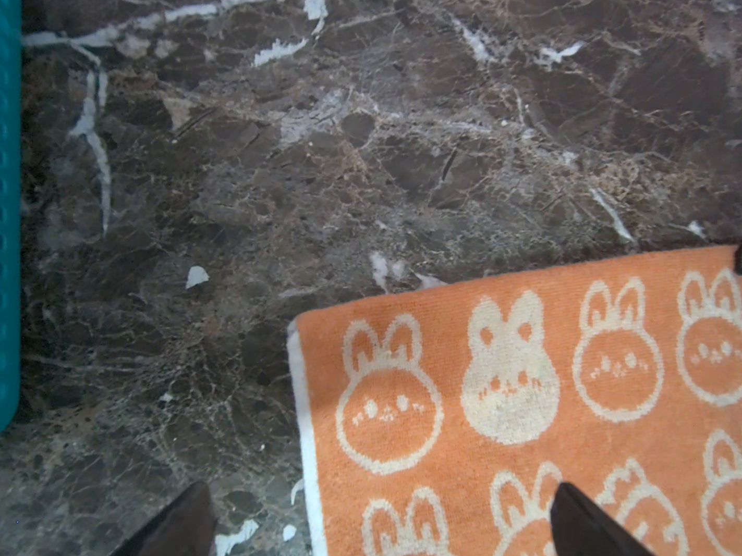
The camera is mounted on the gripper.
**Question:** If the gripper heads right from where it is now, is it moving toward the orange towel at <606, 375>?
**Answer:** Yep

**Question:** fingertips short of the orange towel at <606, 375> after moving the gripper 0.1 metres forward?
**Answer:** Nope

